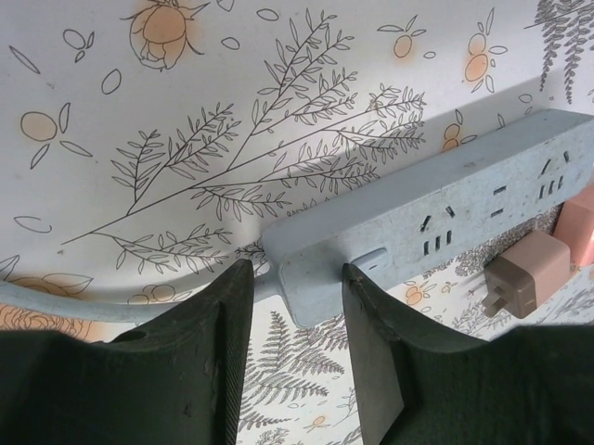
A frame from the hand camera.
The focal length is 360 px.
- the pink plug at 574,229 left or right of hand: right
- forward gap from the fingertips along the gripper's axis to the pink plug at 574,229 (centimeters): 6.8
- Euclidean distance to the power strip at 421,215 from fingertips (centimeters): 5.7
